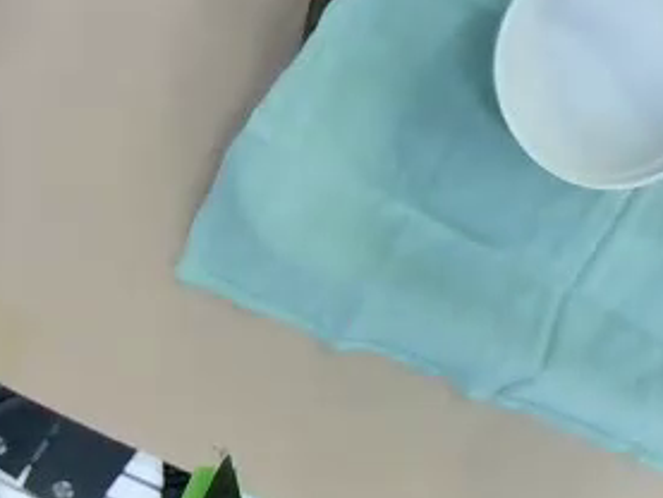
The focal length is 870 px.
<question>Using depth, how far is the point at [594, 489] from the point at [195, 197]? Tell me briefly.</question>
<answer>Roughly 0.298 m.</answer>
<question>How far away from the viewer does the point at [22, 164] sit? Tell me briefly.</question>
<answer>I'd say 0.427 m.</answer>
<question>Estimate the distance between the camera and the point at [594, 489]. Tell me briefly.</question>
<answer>Maybe 0.506 m.</answer>
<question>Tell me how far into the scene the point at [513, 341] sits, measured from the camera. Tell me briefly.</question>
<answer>Depth: 0.441 m.</answer>
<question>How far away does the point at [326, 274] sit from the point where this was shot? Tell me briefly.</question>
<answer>About 0.422 m.</answer>
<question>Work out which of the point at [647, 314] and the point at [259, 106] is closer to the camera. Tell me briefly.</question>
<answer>Looks like the point at [259, 106].</answer>
